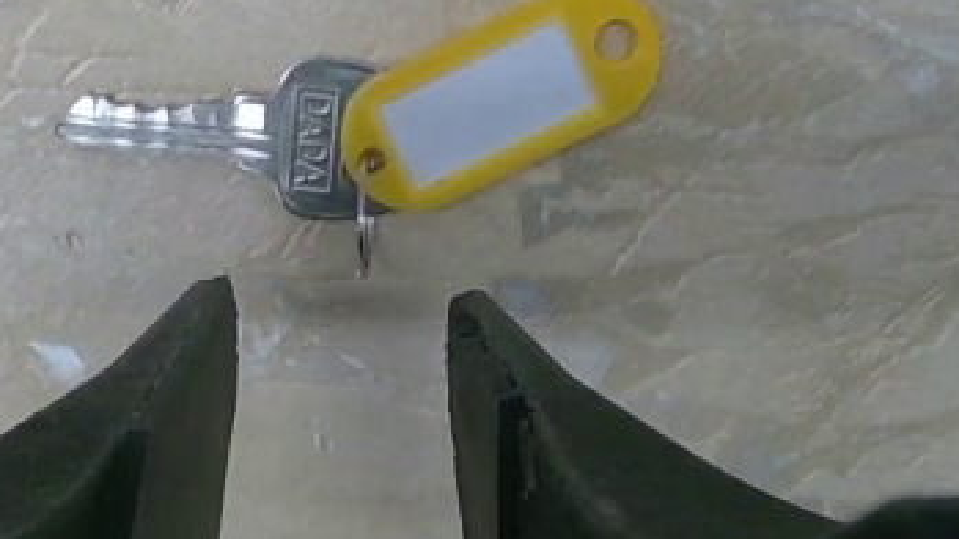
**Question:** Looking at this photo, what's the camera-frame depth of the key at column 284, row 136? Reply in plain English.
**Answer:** 16.4cm from the camera.

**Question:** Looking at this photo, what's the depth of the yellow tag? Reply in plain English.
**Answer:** 15.7cm from the camera.

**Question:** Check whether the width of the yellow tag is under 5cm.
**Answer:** yes

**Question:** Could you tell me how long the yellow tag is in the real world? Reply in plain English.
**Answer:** Around 4.9cm, longest side.

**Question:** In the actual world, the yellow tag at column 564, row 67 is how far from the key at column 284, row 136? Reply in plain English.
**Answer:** Around 4.3cm.

